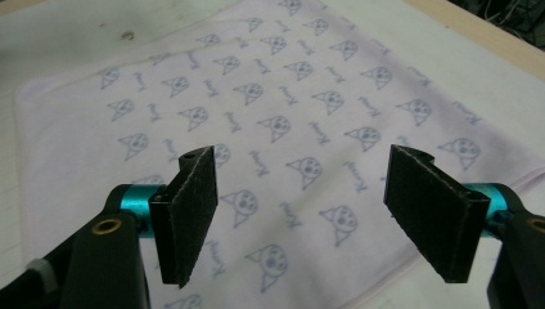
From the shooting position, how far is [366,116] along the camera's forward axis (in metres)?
0.262

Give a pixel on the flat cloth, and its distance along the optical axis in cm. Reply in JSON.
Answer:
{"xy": [276, 97], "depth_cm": 28.3}

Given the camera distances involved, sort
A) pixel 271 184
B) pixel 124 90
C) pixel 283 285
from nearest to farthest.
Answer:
pixel 283 285
pixel 271 184
pixel 124 90

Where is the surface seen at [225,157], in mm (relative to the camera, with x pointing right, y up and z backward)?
(-40, -3, -244)

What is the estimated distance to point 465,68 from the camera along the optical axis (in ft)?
0.955

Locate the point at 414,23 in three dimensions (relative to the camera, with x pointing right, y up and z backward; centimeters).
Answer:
(17.4, 15.9, -33.9)

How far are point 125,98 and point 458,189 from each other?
312 millimetres

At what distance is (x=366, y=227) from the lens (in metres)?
0.206

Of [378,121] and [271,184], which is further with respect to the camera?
[378,121]

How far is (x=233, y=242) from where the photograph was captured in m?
0.205

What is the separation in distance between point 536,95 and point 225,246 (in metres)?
0.319

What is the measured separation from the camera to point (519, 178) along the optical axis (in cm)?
22.1

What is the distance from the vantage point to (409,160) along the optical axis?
9.2 cm

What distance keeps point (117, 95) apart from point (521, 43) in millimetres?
454

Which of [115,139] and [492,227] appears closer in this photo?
[492,227]

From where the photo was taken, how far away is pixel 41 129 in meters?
0.281

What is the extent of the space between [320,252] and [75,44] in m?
0.395

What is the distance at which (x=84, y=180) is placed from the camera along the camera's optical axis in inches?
9.58
